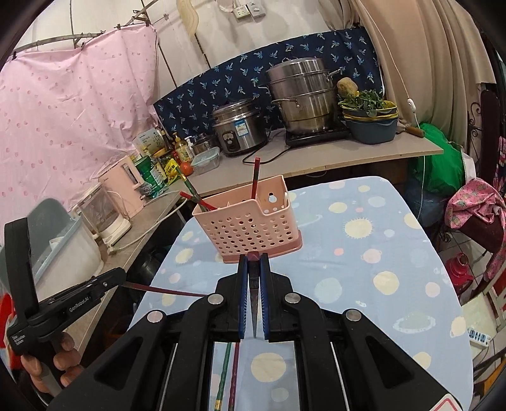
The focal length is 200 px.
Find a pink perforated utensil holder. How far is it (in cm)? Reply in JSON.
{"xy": [245, 224], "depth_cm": 36.7}
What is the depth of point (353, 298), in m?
0.26
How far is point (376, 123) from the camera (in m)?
0.54
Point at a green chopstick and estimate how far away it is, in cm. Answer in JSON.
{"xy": [225, 363], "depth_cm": 24.7}
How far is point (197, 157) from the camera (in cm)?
96.8
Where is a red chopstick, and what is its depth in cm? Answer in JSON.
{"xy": [257, 159], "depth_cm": 28.6}
